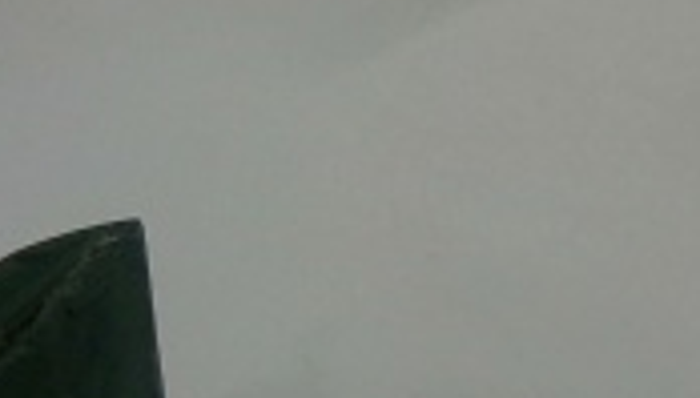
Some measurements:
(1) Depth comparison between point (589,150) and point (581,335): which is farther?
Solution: Point (589,150)
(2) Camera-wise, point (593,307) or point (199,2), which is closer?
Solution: Point (593,307)
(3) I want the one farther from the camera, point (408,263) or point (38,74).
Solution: Point (38,74)
